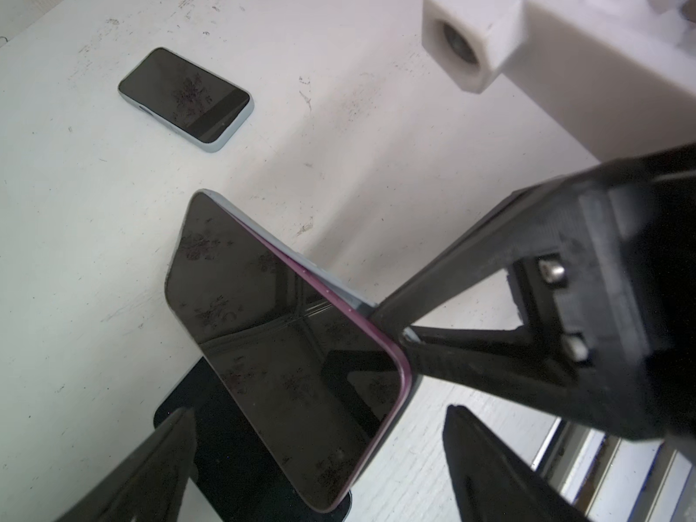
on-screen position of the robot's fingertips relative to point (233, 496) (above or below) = above
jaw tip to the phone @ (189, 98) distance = 330 millimetres
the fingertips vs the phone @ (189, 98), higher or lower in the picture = lower
